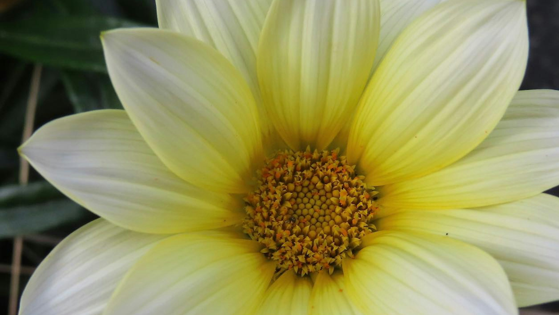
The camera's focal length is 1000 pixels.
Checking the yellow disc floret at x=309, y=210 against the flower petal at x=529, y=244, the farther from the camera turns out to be the yellow disc floret.
